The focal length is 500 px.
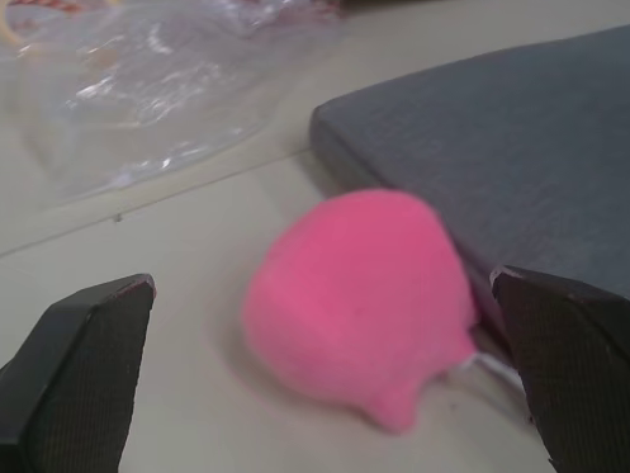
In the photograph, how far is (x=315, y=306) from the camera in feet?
0.603

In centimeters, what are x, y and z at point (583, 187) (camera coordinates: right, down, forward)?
(13.4, -2.5, 25.7)

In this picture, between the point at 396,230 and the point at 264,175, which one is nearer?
the point at 396,230

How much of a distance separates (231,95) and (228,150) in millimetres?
45

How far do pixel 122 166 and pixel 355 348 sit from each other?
187 mm

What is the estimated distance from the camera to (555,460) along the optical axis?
0.266 feet

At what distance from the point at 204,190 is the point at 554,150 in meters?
0.200

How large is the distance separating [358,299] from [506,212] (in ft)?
0.320

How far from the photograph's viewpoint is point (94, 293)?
0.080m

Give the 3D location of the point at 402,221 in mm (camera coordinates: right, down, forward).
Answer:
(36, -6, 208)

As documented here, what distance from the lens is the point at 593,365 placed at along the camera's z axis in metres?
0.072

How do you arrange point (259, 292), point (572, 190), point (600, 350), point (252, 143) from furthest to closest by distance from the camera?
point (252, 143)
point (572, 190)
point (259, 292)
point (600, 350)

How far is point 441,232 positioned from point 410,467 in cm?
9.5

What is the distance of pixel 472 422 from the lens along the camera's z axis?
0.676 feet

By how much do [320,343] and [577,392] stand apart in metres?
0.111

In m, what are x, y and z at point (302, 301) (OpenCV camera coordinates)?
(-0.005, 0.024, 0.183)

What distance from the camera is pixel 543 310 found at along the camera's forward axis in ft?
0.280

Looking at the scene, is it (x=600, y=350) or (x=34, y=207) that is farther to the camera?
(x=34, y=207)

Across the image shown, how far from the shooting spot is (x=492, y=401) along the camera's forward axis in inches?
8.43

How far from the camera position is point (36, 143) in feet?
0.948

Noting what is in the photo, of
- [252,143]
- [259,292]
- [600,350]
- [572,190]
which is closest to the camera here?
[600,350]

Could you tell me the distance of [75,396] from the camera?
6.3 cm
